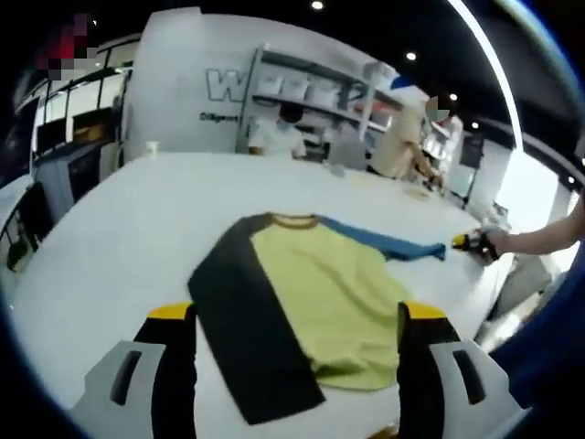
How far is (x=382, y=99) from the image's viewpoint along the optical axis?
7.985 ft

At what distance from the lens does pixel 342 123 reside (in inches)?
110.83

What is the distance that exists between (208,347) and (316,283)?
0.198 m

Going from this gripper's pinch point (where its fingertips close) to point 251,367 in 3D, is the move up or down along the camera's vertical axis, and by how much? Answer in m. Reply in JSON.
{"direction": "down", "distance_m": 0.112}

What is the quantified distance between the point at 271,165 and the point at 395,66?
3.502 metres

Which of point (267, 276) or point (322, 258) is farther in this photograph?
point (322, 258)

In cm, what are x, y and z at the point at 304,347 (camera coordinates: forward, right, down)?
(19.4, 0.9, 14.9)

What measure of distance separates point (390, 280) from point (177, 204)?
21.14 inches

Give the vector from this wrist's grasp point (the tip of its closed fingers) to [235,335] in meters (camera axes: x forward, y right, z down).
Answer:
(0.072, -0.072, 0.088)

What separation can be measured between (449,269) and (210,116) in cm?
287.7

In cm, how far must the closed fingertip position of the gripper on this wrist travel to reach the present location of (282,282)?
18.0

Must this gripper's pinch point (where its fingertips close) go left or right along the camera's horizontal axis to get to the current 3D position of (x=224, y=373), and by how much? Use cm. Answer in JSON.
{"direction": "left", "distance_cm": 7.7}

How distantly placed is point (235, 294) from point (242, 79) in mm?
2818

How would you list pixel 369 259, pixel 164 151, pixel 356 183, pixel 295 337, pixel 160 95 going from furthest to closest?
1. pixel 164 151
2. pixel 160 95
3. pixel 356 183
4. pixel 369 259
5. pixel 295 337

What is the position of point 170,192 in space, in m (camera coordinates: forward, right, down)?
(0.492, -0.381, -0.083)

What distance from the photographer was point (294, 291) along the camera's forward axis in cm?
28.6

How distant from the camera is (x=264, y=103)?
2.345 meters

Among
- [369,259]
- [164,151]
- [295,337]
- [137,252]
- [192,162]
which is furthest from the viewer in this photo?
[164,151]

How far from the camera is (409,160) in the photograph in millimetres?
1371

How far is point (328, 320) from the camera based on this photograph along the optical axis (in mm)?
248

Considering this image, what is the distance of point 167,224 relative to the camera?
363 millimetres

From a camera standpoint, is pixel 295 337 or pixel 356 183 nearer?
pixel 295 337

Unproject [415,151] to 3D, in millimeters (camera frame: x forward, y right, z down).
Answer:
(1275, 941, -547)

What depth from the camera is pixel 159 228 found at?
0.345 metres

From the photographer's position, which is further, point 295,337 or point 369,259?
point 369,259

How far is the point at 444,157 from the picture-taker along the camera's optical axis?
3421 mm

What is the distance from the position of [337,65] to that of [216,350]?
3405 mm
